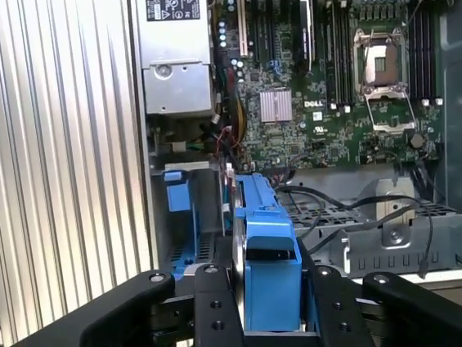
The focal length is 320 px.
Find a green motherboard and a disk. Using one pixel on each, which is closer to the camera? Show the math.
Green motherboard: pixel (334, 105), depth ≈ 44.8 cm
Disk: pixel (262, 227), depth ≈ 12.0 cm
Comparison: 12.0 < 44.8
Closer: disk
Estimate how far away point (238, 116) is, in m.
0.394
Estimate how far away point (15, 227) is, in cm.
48.0
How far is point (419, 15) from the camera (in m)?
0.460
